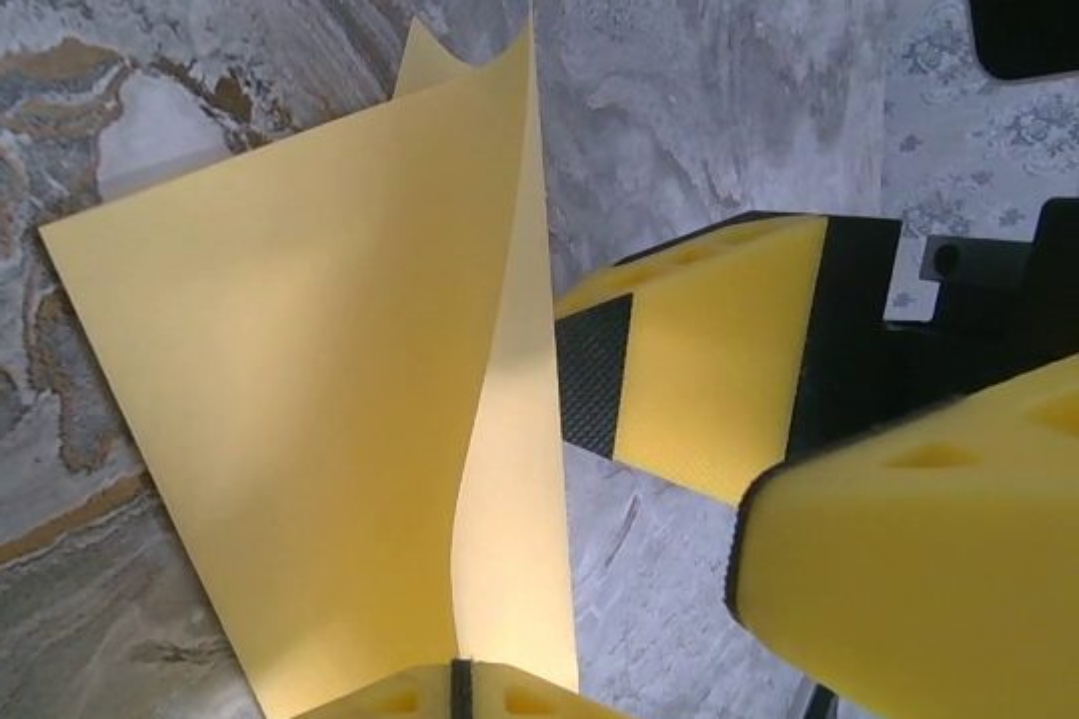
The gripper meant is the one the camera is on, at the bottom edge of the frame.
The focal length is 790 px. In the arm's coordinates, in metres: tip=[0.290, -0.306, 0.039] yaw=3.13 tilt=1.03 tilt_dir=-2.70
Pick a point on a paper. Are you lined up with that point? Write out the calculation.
Paper: at (315, 315)
Spot straight below the gripper: (321, 670)
Offset right in the image: about -0.002 m
Offset up in the image: about 0.047 m
Image right, in the arm's axes = (cos(yaw), sin(yaw)) = (cos(3.13), sin(3.13)) = (-1.000, 0.012)
Image up, in the arm's axes = (-sin(yaw), cos(yaw)) = (-0.012, -1.000)
Move = offset right * image right + offset up * image up = -0.002 * (-1.000, 0.012) + 0.047 * (-0.012, -1.000) = (0.001, -0.047) m
Target = tip + move = (0.290, -0.306) + (0.001, -0.047) = (0.291, -0.353) m
Length of the move = sqrt(0.001^2 + (-0.047)^2) = 0.047 m
Lined up (within 0.02 m)? 0.047 >= 0.02, so no
